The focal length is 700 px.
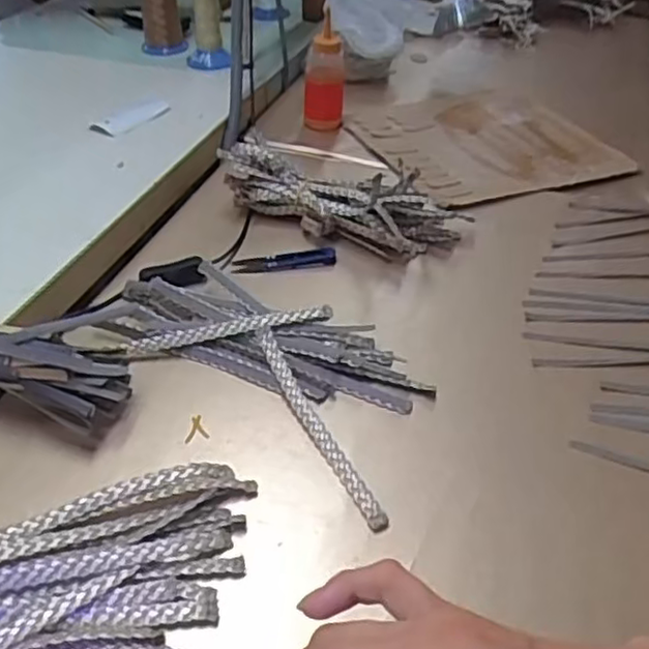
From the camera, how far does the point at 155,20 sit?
101.6cm

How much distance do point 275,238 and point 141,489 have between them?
1.092 ft

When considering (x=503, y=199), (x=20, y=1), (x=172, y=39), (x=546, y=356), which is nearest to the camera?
(x=546, y=356)

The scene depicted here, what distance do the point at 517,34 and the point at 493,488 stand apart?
3.048ft

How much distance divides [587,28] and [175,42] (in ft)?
2.402

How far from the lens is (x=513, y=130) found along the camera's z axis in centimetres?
92.6

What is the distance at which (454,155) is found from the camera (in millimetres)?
847

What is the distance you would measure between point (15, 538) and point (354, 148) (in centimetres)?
61.5

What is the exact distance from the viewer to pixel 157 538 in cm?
43.5

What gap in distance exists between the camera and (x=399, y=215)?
0.706 metres

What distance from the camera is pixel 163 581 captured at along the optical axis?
0.420 metres

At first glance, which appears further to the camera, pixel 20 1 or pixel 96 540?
pixel 20 1

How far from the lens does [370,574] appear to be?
0.822 ft

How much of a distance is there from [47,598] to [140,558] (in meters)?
0.056

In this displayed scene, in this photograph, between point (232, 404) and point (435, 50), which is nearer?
point (232, 404)

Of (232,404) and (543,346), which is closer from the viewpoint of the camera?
(232,404)

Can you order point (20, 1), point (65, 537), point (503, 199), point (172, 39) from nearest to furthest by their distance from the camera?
point (65, 537), point (503, 199), point (172, 39), point (20, 1)

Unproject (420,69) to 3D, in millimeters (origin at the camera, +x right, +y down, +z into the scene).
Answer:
(151, -398, 1092)

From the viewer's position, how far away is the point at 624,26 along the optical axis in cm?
126.6

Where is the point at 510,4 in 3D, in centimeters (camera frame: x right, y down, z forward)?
(32.3, -55.5, 121.1)

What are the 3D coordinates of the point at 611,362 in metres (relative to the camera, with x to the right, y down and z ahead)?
(0.237, 0.032, 0.580)

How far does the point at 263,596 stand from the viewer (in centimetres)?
42.1

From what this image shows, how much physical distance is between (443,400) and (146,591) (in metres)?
0.257
